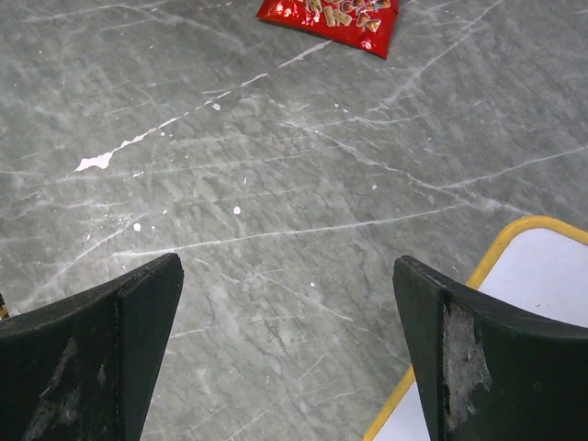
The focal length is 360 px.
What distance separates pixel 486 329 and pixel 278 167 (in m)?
0.287

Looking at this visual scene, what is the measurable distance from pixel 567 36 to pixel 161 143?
0.439 meters

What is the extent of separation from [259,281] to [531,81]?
0.341m

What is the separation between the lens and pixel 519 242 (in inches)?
7.56

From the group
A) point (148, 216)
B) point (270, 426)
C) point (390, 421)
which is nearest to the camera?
point (390, 421)

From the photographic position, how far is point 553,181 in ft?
1.118

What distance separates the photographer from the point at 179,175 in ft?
1.146

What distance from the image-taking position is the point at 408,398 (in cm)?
23.7

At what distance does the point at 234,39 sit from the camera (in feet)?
1.268

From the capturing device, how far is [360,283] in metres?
0.321

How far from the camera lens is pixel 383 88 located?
36.8cm

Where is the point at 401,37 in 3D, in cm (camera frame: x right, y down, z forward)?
(10.8, -19.3, 38.3)

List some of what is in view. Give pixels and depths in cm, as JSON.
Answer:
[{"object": "white board", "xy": [542, 286], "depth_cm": 19.6}]

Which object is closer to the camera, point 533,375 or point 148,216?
point 533,375

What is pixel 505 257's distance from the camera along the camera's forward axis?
0.196 metres

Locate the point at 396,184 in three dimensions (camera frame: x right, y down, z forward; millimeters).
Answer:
(91, -32, 343)

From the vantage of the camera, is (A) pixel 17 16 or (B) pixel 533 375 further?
(A) pixel 17 16

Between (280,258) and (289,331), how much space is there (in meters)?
0.064
